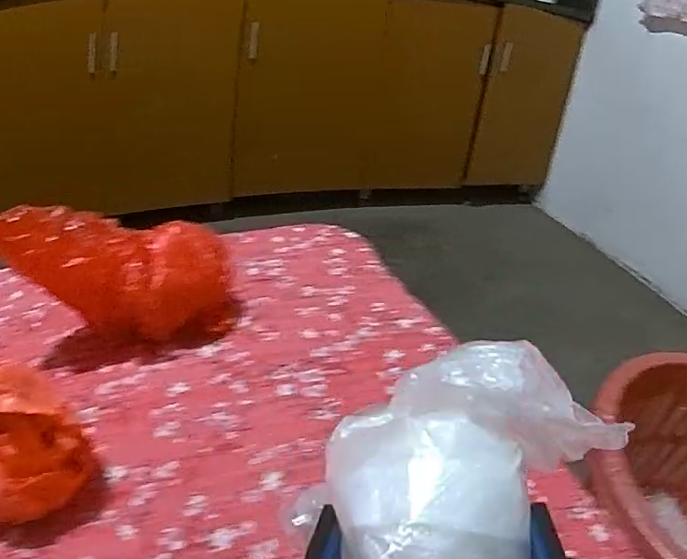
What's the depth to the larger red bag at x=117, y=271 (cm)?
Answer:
31.0 centimetres
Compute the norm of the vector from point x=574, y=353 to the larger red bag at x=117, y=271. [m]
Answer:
1.200 metres
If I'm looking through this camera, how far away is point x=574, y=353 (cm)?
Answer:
127.9 centimetres
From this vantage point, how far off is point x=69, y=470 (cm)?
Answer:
22.0 centimetres
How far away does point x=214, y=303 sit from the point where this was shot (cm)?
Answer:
35.2 centimetres
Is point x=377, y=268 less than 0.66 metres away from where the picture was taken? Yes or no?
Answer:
yes
